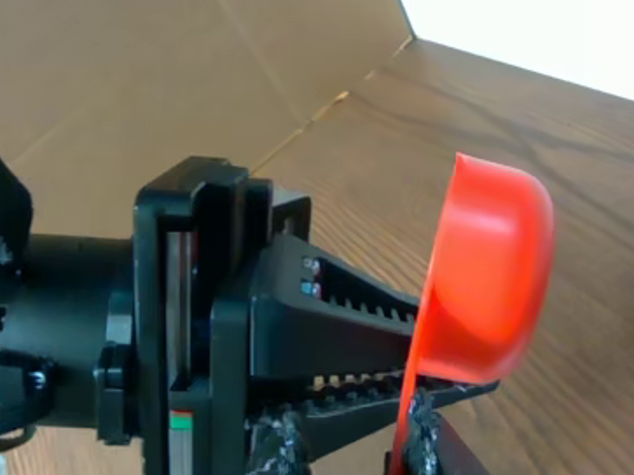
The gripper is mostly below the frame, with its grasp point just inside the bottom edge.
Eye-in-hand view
**Question:** Exercise: find the lateral displacement from the fingertips to the red plastic scoop. (in cm)
**Answer:** Right 3.8 centimeters

**Question:** would 9.8 centimeters of forward travel leave the gripper short of the red plastic scoop
(yes/no)
**Answer:** No

